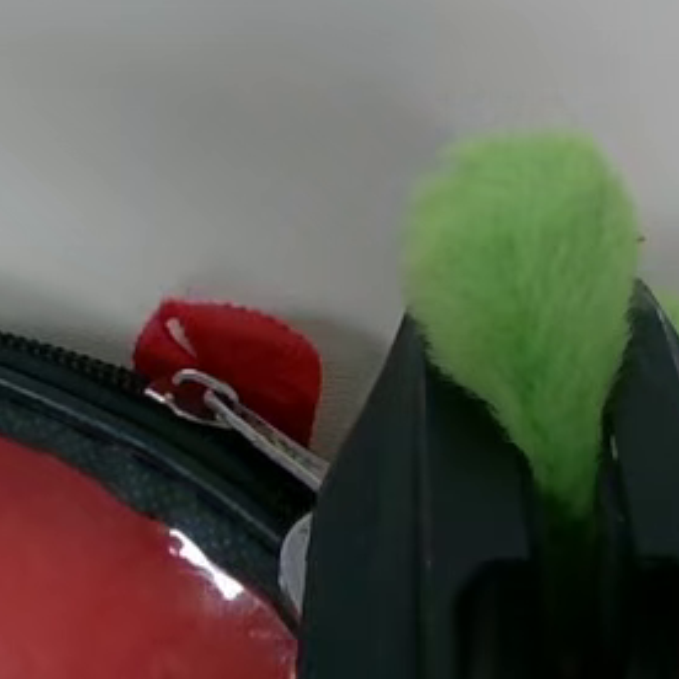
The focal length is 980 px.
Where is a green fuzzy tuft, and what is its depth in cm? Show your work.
Pixel: (520, 257)
Endpoints: (411, 310), (625, 339)
Span in pixels = sqrt((625 - 411)**2 + (339 - 310)**2) = 216 px
Actual span ~ 1.5 cm
Depth = focal length * actual span / span in pixels = 980 * 1.5 / 216 = 6.8 cm
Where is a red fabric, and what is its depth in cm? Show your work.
Pixel: (234, 343)
Endpoints: (149, 321), (318, 393)
Span in pixels = sqrt((318 - 149)**2 + (393 - 321)**2) = 184 px
Actual span ~ 2.2 cm
Depth = focal length * actual span / span in pixels = 980 * 2.2 / 184 = 11.7 cm
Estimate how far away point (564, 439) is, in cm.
6.6
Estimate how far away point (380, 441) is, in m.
0.065
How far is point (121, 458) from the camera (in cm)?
10.4
